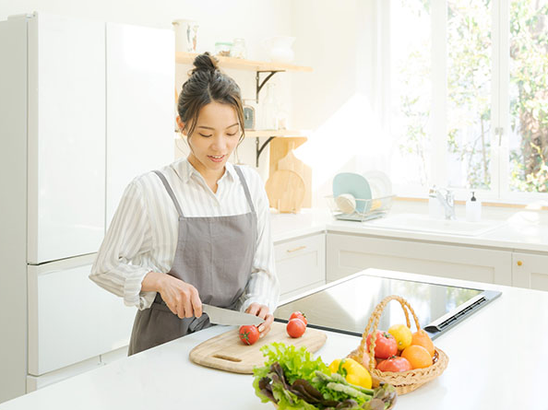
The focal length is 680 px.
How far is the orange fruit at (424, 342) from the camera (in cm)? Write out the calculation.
Endpoints: (412, 334), (435, 347)
Physical size ≈ 5.8 cm
Size in the image = √((435 − 412)² + (347 − 334)²) = 26 px
Distance from the camera = focal length × physical size ÷ size in the image = 680 × 5.8 ÷ 26 = 151.7 cm
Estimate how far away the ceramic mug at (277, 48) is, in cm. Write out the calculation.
Endpoints: (264, 49), (293, 49)
Physical size ≈ 17.0 cm
Size in the image = 293 − 264 = 29 px
Distance from the camera = focal length × physical size ÷ size in the image = 680 × 17.0 ÷ 29 = 398.6 cm
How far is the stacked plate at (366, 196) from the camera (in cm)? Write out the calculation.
Endpoints: (332, 195), (393, 195)
Physical size ≈ 35.8 cm
Size in the image = 393 − 332 = 61 px
Distance from the camera = focal length × physical size ÷ size in the image = 680 × 35.8 ÷ 61 = 399.1 cm
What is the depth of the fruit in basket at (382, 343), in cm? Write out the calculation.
Endpoints: (368, 345), (397, 345)
Physical size ≈ 6.1 cm
Size in the image = 397 − 368 = 29 px
Distance from the camera = focal length × physical size ÷ size in the image = 680 × 6.1 ÷ 29 = 143.0 cm
